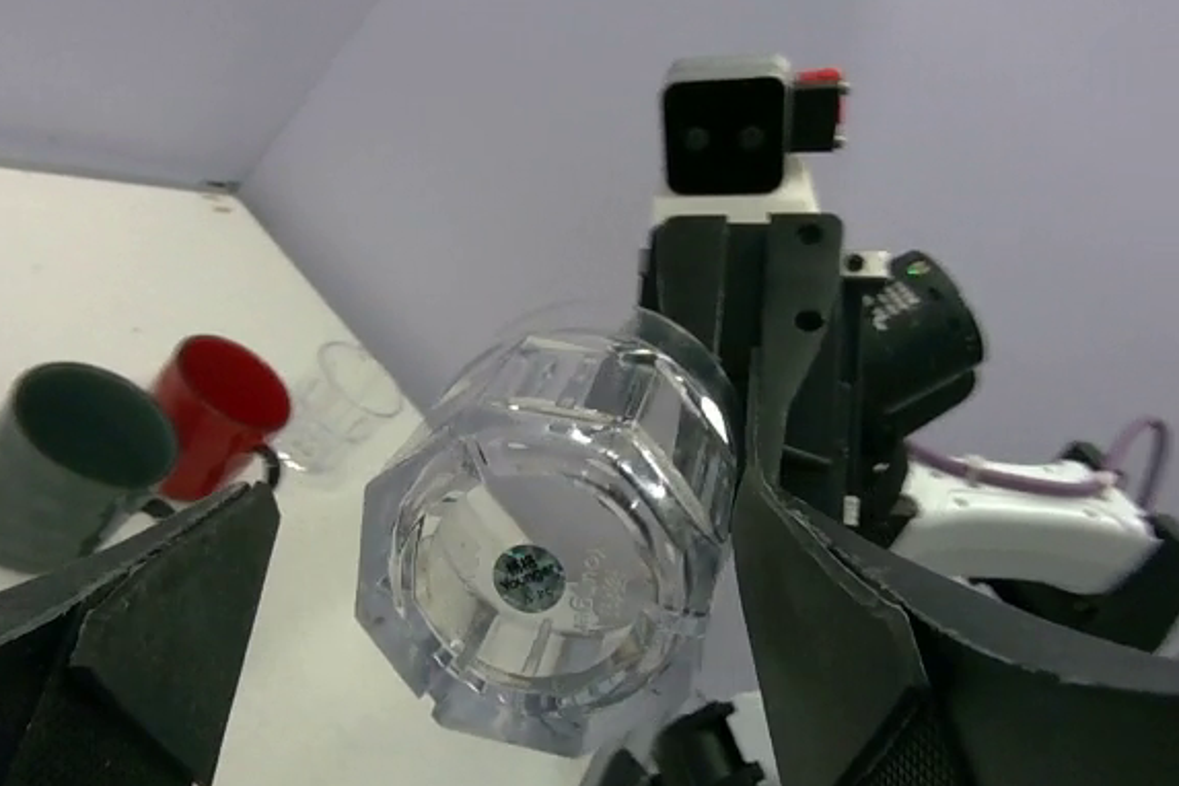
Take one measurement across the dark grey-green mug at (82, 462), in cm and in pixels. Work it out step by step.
True size ≈ 11.7 cm
Opposite edges: (20, 569), (130, 381)
Size in the image = √((130 - 20)² + (569 - 381)²) = 218 px
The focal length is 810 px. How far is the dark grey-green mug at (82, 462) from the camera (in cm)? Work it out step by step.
Depth = focal length · true size / size in the image = 810 · 11.7 / 218 = 43.5 cm
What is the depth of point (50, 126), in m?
0.72
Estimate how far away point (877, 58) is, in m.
0.74
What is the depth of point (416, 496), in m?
0.14
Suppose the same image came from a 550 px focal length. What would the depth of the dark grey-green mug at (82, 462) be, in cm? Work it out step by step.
Depth = focal length · true size / size in the image = 550 · 11.7 / 218 = 29.5 cm
